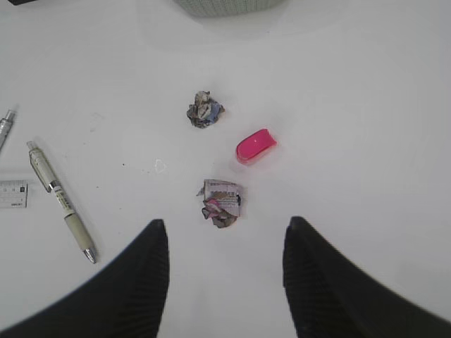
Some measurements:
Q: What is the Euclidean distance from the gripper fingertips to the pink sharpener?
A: 19.6 cm.
